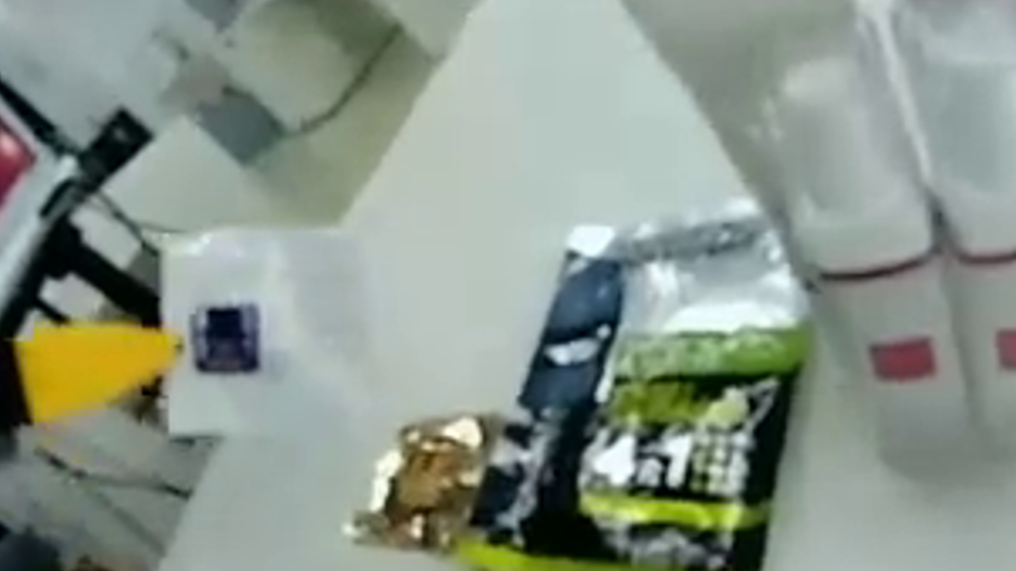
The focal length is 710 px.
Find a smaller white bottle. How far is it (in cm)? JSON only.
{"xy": [852, 224], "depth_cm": 11.0}
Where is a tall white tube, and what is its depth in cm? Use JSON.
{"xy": [892, 292], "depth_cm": 11.6}
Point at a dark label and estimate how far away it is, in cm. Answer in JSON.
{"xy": [241, 339], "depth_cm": 20.5}
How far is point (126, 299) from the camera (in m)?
0.71
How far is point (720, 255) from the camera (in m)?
0.25
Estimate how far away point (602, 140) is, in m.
0.36
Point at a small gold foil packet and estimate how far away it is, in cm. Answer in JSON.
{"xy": [420, 481], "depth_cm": 29.6}
